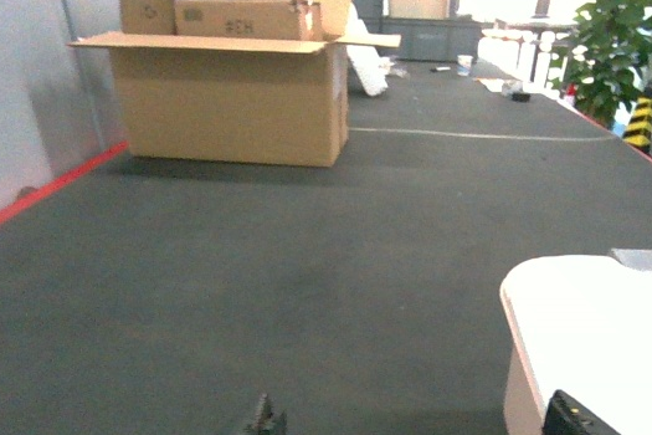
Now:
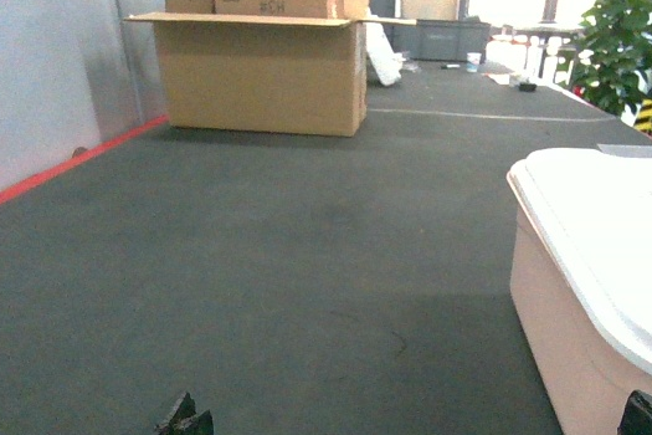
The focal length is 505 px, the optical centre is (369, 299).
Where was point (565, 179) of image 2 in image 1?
[575, 321]
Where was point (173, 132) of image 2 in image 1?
[134, 164]
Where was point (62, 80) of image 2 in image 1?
[0, 115]
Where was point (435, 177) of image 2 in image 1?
[420, 223]
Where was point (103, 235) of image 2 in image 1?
[30, 321]
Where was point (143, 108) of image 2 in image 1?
[103, 135]
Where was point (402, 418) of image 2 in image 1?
out of view
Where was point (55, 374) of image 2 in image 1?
out of view
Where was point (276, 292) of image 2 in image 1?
[223, 412]
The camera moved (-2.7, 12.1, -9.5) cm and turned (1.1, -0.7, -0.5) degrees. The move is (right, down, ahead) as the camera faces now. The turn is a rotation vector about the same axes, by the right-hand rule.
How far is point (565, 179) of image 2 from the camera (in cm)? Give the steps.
Match in image 1: (575, 321)
Lens distortion: small
Without the rotation = (575, 321) rotated by (-1.1, 0.7, 0.5) degrees = (582, 333)
Disparity in y = 333 − 179 = 154 px
Pixels from centre = 333 − 299 = 34 px
Depth = (focal length × move down − pixels from centre × move ahead) ÷ disparity = (505 × 12.1 − 34 × (-9.5)) ÷ 154 = (6110.5 − (-323)) ÷ 154 = 6433.5 ÷ 154 = 41.8 cm
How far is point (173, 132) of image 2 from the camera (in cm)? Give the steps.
Match in image 1: (134, 164)
Lens distortion: small
Without the rotation = (134, 164) rotated by (-1.1, 0.7, 0.5) degrees = (144, 173)
Disparity in y = 173 − 132 = 41 px
Pixels from centre = 173 − 299 = -126 px
Depth = (focal length × move down − pixels from centre × move ahead) ÷ disparity = (505 × 12.1 − (-126) × (-9.5)) ÷ 41 = (6110.5 − 1197) ÷ 41 = 4913.5 ÷ 41 = 119.8 cm
